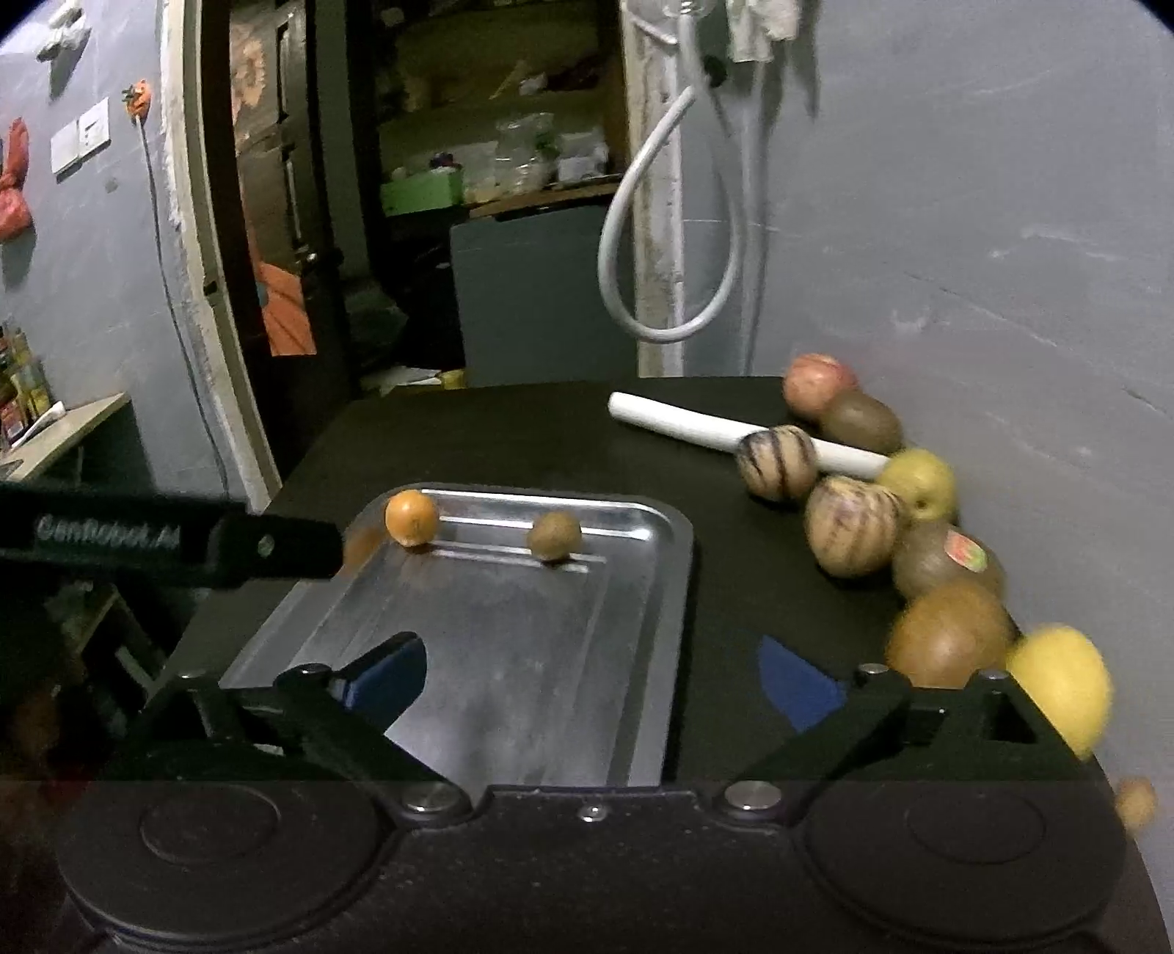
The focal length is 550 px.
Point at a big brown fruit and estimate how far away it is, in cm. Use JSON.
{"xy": [951, 635], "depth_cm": 18.6}
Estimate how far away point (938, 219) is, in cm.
27.3
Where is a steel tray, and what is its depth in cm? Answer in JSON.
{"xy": [514, 683], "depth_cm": 23.7}
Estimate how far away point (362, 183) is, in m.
1.584
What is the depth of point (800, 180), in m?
0.472
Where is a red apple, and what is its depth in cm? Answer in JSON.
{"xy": [819, 386], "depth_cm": 40.9}
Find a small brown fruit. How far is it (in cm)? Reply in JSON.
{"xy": [555, 536], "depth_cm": 29.4}
